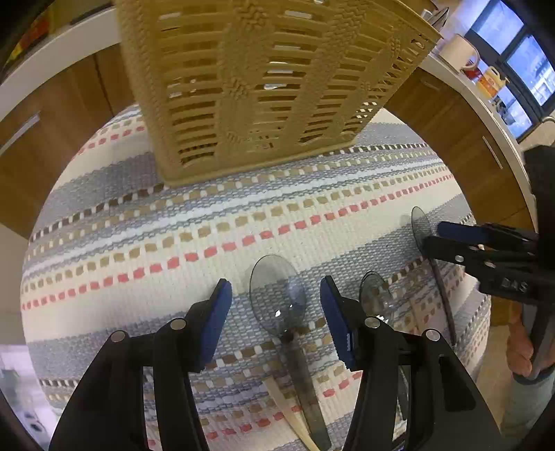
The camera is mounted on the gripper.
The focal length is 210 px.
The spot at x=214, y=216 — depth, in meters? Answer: 0.14m
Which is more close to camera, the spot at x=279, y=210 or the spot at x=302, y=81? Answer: the spot at x=302, y=81
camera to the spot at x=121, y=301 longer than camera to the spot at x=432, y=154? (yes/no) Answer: no
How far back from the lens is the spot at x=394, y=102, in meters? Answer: 0.49m
